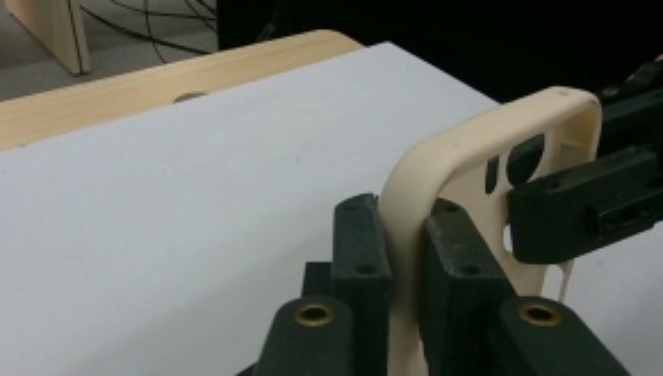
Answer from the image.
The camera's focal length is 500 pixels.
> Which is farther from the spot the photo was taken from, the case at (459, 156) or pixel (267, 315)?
pixel (267, 315)
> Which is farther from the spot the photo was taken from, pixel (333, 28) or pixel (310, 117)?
pixel (333, 28)
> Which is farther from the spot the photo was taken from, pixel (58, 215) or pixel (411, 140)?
pixel (411, 140)
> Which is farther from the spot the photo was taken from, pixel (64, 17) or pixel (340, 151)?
pixel (64, 17)
